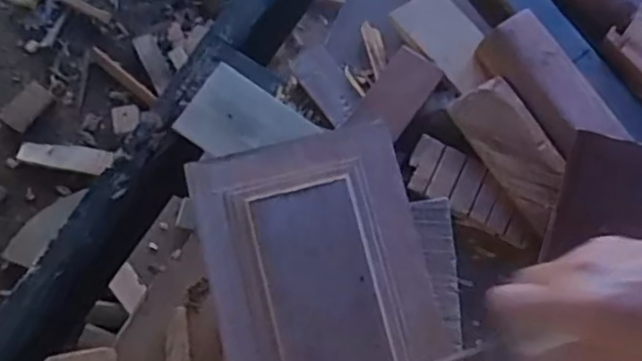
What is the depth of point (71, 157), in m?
1.19
